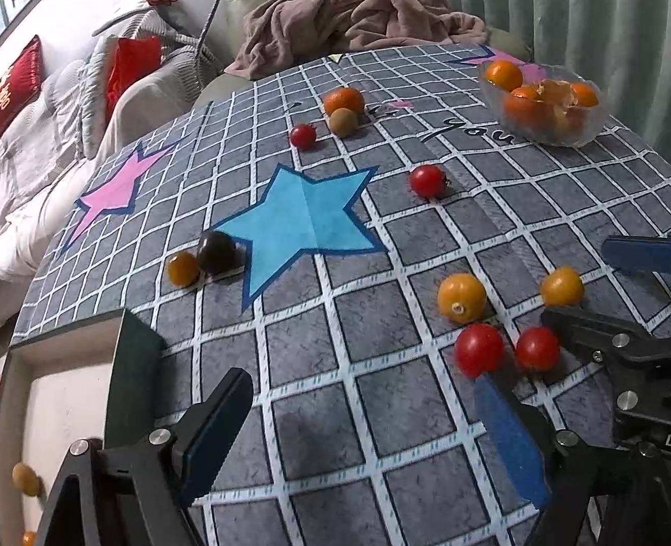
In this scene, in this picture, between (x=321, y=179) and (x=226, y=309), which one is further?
(x=321, y=179)

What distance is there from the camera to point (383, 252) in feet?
0.564

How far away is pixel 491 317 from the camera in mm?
135

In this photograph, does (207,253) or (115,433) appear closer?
(115,433)

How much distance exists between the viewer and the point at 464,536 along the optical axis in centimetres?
8.1

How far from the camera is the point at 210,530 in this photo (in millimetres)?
98

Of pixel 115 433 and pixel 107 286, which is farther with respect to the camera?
pixel 107 286

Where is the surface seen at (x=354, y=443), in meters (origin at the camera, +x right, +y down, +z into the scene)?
(0.007, 0.069, 0.115)

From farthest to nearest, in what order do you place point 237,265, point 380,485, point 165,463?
point 237,265 → point 380,485 → point 165,463

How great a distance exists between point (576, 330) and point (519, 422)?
0.057 meters

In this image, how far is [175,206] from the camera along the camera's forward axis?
0.864 feet

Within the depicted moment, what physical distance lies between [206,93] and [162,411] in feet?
2.779

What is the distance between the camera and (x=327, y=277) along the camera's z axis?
0.171 m

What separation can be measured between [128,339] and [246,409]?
86 mm

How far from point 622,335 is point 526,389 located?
0.049 meters

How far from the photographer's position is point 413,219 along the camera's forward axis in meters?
0.183

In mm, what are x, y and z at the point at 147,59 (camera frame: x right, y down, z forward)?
(-717, -791, 815)

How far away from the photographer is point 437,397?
0.391 feet

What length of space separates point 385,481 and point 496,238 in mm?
138

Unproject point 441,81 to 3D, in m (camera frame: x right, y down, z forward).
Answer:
(0.124, -0.236, 0.319)

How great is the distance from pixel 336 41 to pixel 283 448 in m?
0.940

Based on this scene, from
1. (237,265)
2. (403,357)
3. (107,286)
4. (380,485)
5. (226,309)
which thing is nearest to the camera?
(380,485)

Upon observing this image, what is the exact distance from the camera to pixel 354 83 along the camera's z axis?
0.346 m
